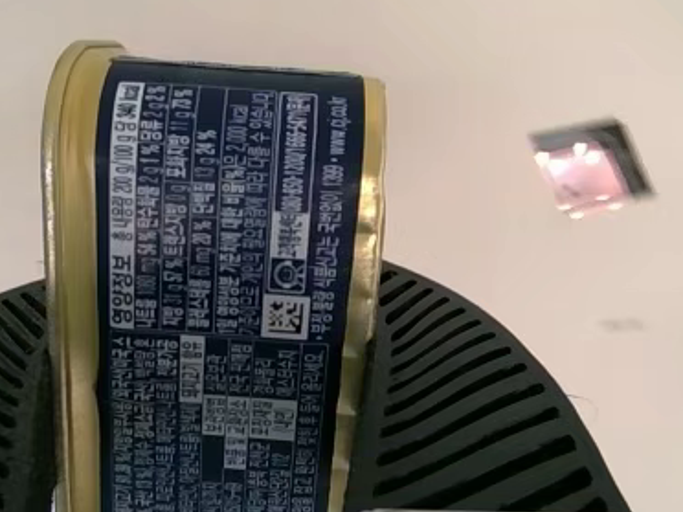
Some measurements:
Prompt: Any idea how far the surface at column 145, row 408 is from the surface at column 191, row 487?
Response: roughly 1.5 cm

Prompt: Which is closer to the camera if you compare the surface at column 652, row 127 and the surface at column 145, row 408?
Response: the surface at column 145, row 408

Prompt: What's the depth to the surface at column 560, row 463?
Response: roughly 8.7 cm

Prompt: Which is closer: the surface at column 191, row 487, the surface at column 560, row 140?
Response: the surface at column 191, row 487

